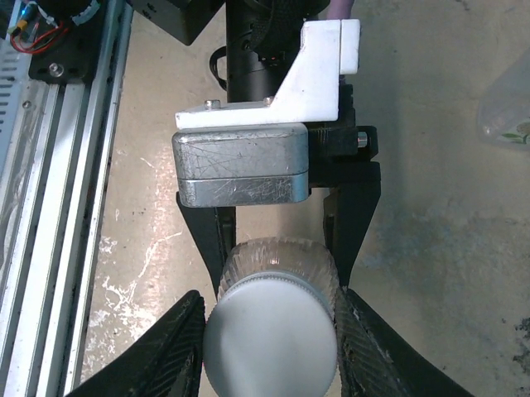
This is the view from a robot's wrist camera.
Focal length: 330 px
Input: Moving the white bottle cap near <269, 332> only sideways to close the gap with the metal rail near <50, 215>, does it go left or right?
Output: left
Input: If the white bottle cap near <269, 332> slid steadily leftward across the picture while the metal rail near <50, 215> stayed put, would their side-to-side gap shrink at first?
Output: yes
